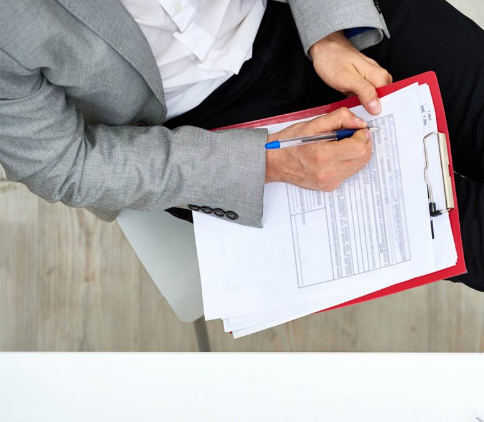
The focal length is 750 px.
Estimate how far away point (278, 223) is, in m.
0.903
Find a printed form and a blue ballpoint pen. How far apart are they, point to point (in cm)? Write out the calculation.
Printed form: at (327, 233), depth ≈ 87.9 cm
Blue ballpoint pen: at (315, 138), depth ≈ 86.0 cm
Difference in the image plane ≈ 11.0 cm
Depth difference = 87.9 - 86.0 = 1.9 cm
Total distance = √(difference in the image plane² + depth difference²) = √(11.0² + 1.9²) = 11.2 cm
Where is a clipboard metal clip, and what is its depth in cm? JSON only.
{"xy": [443, 174], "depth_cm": 81.8}
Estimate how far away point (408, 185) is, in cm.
83.9
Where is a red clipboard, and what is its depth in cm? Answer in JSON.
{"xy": [440, 129], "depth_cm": 82.5}
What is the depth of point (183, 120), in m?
0.989
